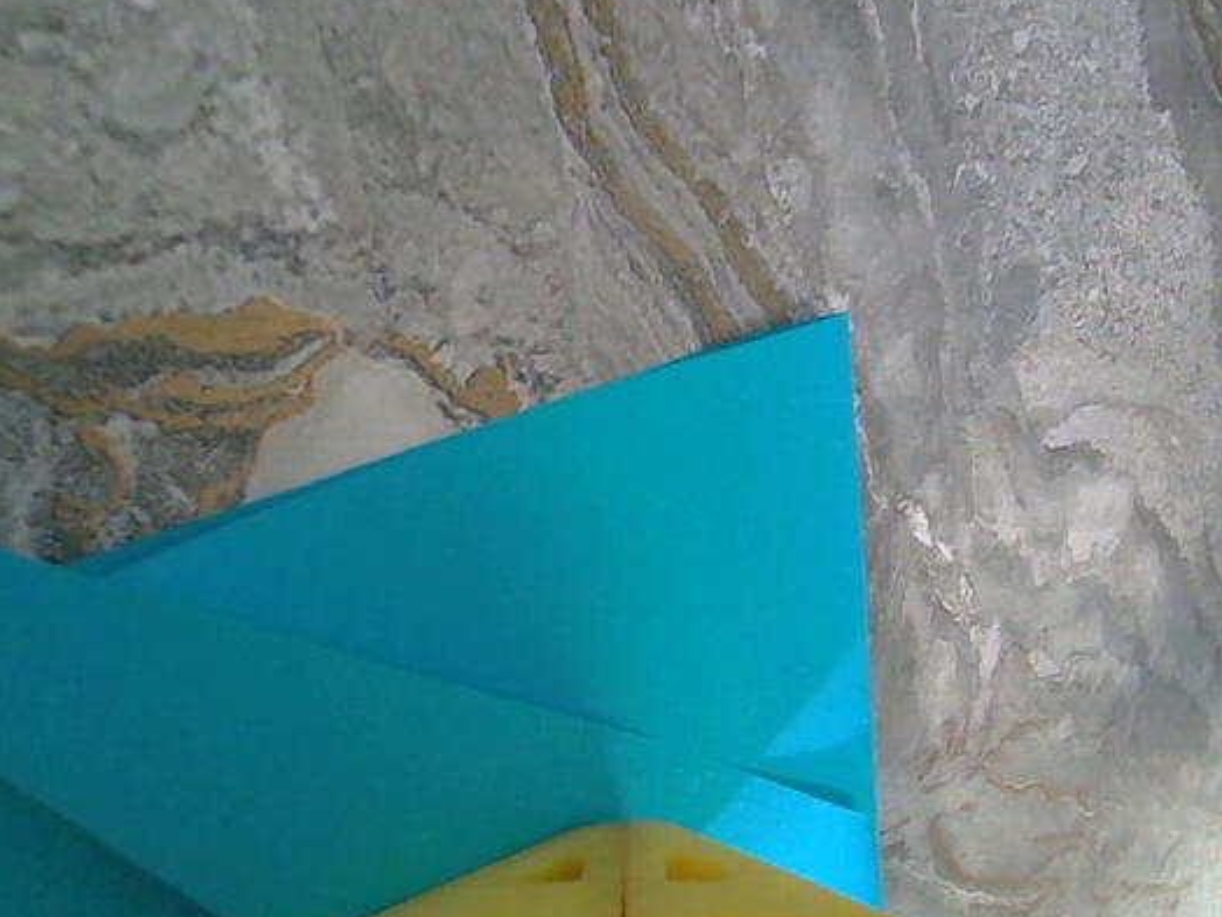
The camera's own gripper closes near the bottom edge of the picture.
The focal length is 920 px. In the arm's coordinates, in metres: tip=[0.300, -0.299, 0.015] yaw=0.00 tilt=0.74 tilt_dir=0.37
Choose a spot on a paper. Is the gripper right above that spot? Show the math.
Paper: at (544, 600)
Spot straight below the gripper: (605, 869)
Error right in the image ≈ -0.009 m
Error up in the image ≈ 0.031 m
Image right, in the arm's axes = (cos(yaw), sin(yaw)) = (cos(0.00), sin(0.00)) = (1.000, 0.000)
Image up, in the arm's axes = (-sin(yaw), cos(yaw)) = (0.000, 1.000)
Move = error right · image right + error up · image up = -0.009 · (1.000, 0.000) + 0.031 · (0.000, 1.000) = (-0.009, 0.031) m
New position = tip + move = (0.300, -0.299) + (-0.009, 0.031) = (0.291, -0.268) m
Length of the move = √((-0.009)² + 0.031²) = 0.032 m
Lined up (within 0.02 m)? 0.032 ≥ 0.02, so no
